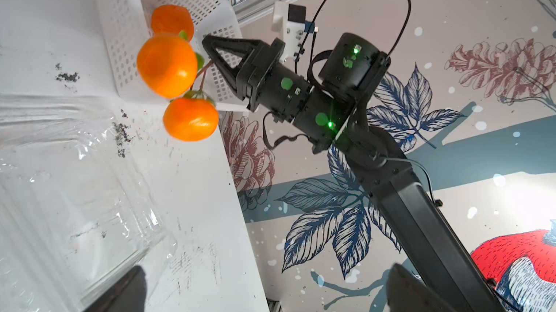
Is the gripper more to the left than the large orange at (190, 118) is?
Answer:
Nope
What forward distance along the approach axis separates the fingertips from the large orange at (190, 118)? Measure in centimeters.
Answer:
About 21.3 centimeters
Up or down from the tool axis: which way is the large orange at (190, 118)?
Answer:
Down
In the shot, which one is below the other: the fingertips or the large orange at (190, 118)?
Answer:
The fingertips
